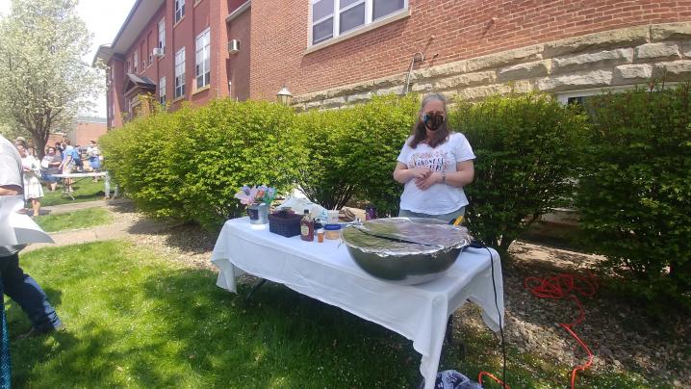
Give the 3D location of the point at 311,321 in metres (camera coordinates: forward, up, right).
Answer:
(3.10, -1.12, -0.30)

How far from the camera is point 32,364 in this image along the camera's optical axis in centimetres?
258

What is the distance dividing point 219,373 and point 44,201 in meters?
11.7

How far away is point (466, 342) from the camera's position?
2.88 metres

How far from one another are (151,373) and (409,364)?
186 cm

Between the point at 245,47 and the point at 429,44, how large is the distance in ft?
29.5

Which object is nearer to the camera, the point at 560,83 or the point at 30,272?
the point at 30,272

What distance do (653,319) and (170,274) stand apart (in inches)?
201

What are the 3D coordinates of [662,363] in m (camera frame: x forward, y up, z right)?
(2.65, -1.28, 2.41)

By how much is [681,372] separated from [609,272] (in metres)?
0.84

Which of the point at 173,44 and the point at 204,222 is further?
the point at 173,44

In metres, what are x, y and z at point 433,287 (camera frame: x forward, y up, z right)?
(1.77, -0.47, 0.45)

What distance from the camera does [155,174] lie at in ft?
21.3

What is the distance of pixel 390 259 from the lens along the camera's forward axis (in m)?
1.64

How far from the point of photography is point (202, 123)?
16.9ft

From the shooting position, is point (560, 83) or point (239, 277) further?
point (560, 83)

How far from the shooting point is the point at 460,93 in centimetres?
647

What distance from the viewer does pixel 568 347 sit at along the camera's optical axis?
2.86 meters

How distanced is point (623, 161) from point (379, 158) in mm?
2478

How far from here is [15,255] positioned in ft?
9.16

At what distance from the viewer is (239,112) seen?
507 centimetres

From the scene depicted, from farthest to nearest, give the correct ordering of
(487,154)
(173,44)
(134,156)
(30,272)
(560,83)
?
1. (173,44)
2. (134,156)
3. (560,83)
4. (30,272)
5. (487,154)

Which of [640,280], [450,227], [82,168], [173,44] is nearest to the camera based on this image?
[450,227]
